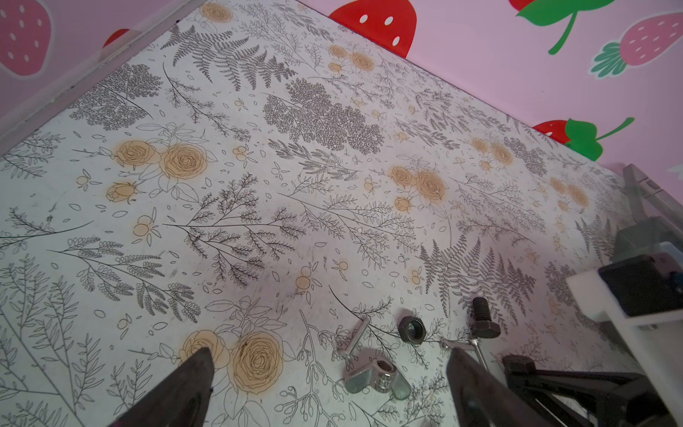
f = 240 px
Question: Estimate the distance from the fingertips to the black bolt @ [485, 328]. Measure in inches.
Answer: 7.7

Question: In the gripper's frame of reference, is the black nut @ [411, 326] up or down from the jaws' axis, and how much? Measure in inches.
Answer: 3.6 down

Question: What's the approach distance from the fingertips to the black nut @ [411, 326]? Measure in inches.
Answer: 3.6

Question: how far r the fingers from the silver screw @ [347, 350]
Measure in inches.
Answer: 4.5

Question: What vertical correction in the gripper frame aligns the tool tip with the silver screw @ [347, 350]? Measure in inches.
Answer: 3.6 down

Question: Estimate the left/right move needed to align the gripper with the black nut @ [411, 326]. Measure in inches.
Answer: 2.8 right

